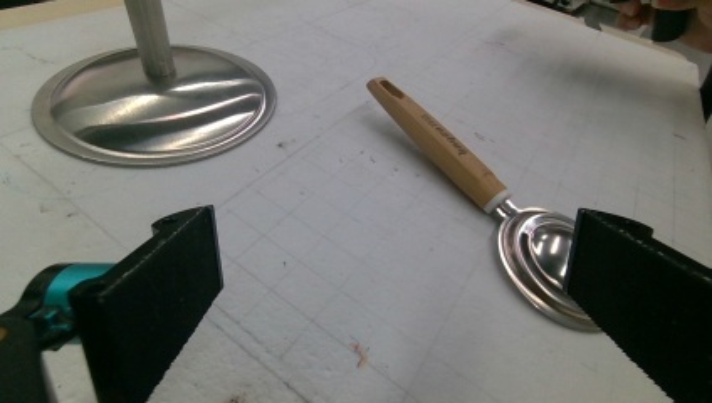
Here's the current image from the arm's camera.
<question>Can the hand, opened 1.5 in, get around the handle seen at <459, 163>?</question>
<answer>Yes.</answer>
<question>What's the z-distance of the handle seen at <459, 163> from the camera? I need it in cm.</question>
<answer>Approximately 21.9 cm.</answer>
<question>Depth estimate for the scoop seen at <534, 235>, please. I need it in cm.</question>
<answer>I'd say 20.0 cm.</answer>
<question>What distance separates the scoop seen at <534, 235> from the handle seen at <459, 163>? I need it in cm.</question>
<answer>My estimate is 5.9 cm.</answer>
